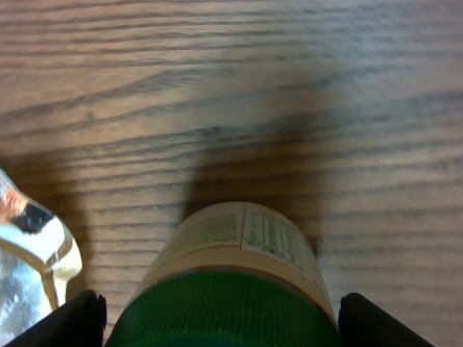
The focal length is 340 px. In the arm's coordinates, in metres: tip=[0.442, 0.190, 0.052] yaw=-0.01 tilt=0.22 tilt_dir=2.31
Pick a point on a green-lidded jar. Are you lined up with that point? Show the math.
Green-lidded jar: at (226, 314)
Where the gripper would land: (249, 231)
Gap right in the picture: about 0.004 m
Gap up in the picture: about 0.015 m, after correcting for the viewing angle (in raw pixels, the point is below the landing spot)
Picture right, in the arm's axes = (cos(yaw), sin(yaw)) = (cos(-0.01), sin(-0.01)) = (1.000, -0.010)
Picture up, in the arm's axes = (-sin(yaw), cos(yaw)) = (0.010, 1.000)
Move = gap right * picture right + gap up * picture up = 0.004 * (1.000, -0.010) + 0.015 * (0.010, 1.000) = (0.004, 0.015) m
New position = tip + move = (0.442, 0.190) + (0.004, 0.015) = (0.446, 0.205) m
Distance to move = sqrt(0.004^2 + 0.015^2) = 0.016 m
Lined up (within 0.02 m)? 0.016 < 0.02, so yes
